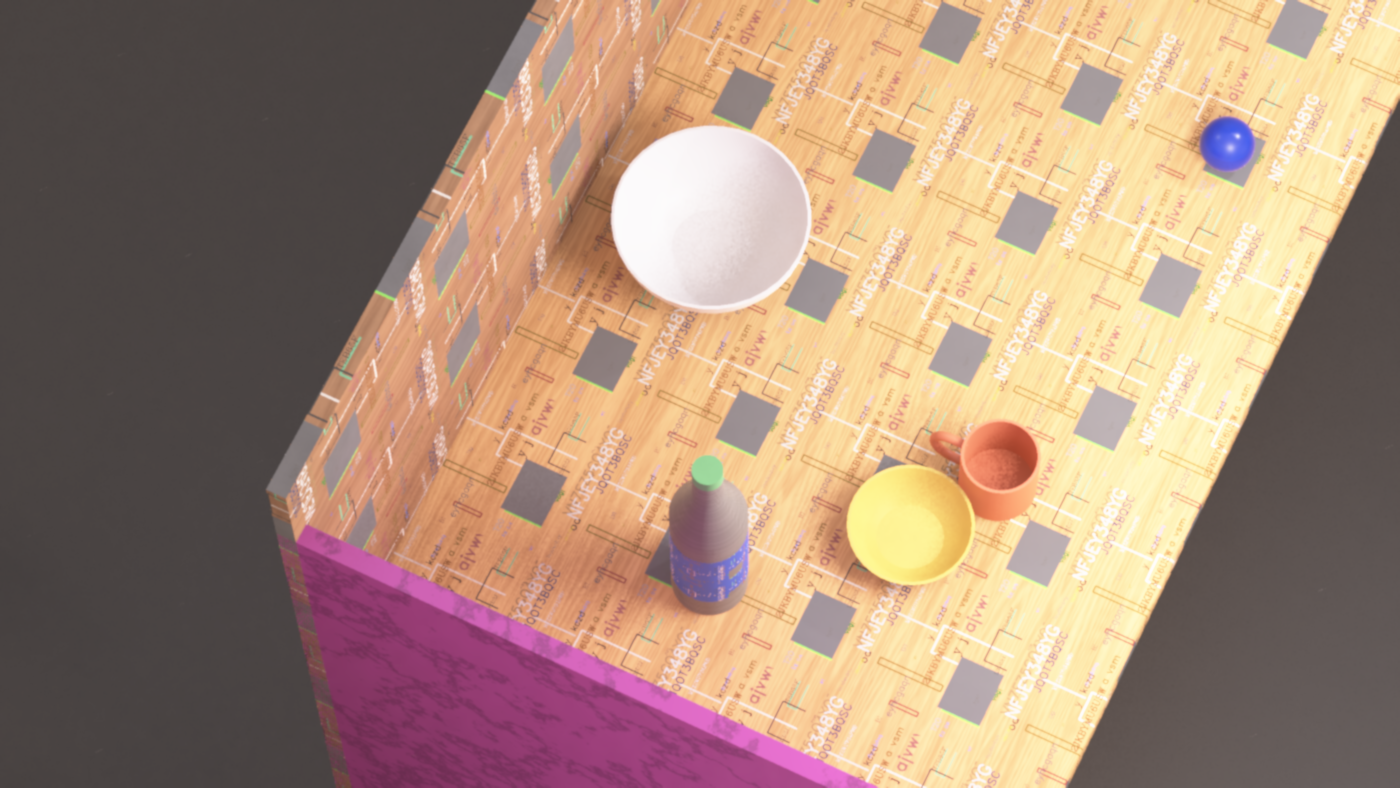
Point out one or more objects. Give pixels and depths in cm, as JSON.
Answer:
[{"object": "bottle", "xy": [708, 540], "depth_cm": 510.4}, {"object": "ball", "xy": [1227, 144], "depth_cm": 540.9}]

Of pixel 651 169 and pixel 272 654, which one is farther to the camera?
pixel 272 654

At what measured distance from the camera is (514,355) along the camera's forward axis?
5390 mm

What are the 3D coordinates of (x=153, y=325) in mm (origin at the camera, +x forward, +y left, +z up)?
(6359, 645, 81)

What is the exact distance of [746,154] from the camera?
5415 mm

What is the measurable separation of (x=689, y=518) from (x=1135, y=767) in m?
1.210

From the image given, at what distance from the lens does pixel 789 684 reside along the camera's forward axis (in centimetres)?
525.9

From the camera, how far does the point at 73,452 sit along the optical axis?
630.1 centimetres

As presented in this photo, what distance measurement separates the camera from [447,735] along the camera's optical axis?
5.248m

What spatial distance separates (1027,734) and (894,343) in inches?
16.89

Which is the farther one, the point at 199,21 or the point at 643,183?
the point at 199,21

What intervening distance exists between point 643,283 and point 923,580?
15.97 inches

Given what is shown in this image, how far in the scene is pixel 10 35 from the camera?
650.1 centimetres

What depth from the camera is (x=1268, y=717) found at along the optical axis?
6.168 metres

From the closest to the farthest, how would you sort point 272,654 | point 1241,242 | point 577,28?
point 577,28
point 1241,242
point 272,654

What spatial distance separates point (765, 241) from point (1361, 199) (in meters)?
1.220

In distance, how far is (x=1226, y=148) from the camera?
541.0cm

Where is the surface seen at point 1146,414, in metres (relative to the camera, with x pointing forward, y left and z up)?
(5.361, -0.444, -0.020)
